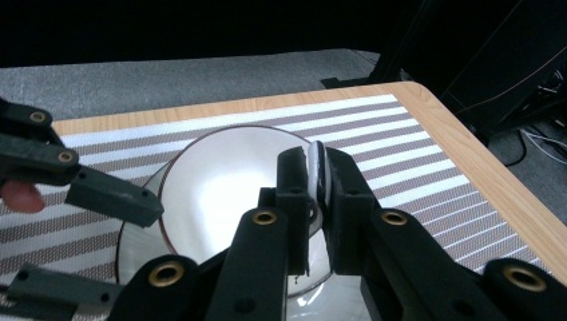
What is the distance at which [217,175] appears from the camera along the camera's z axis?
204 millimetres

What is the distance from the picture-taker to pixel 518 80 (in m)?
1.04

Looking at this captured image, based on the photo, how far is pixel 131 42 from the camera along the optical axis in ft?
3.39

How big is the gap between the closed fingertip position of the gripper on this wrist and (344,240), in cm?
3.8

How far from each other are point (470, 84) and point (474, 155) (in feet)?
3.19

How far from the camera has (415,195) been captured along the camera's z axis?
289 millimetres

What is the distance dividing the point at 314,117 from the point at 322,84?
1.19 metres

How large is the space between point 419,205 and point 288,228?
0.25 metres

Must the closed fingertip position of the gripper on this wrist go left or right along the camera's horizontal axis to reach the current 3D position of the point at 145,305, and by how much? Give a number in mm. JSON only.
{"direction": "left", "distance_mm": 33}

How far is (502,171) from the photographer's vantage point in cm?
33.8

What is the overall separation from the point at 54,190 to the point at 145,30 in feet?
3.20

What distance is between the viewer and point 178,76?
130.3 centimetres

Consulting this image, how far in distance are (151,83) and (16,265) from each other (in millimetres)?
1194

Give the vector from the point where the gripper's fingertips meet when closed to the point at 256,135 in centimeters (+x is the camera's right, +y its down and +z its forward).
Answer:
(-2.8, -2.4, 9.6)

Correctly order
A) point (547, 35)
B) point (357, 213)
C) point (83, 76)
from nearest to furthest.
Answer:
1. point (357, 213)
2. point (547, 35)
3. point (83, 76)

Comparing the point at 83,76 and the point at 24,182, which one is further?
the point at 83,76

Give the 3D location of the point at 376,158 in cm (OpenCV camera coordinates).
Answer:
(10.0, -0.2, 31.2)

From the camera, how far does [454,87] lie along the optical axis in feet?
3.83

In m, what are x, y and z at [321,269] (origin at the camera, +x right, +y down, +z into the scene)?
(0.021, 0.060, 0.160)

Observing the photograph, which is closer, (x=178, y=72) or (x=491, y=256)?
(x=491, y=256)

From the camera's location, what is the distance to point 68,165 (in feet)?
0.41

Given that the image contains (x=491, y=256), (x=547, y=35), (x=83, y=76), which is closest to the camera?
(x=491, y=256)

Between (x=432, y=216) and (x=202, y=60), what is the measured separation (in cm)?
136.3

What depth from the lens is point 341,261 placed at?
8.0cm

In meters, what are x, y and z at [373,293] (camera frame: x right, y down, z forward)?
(0.022, 0.033, 0.071)

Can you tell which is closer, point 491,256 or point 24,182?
point 24,182

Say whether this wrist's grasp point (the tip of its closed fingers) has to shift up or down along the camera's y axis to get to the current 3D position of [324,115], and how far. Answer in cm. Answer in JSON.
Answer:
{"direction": "up", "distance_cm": 5.9}
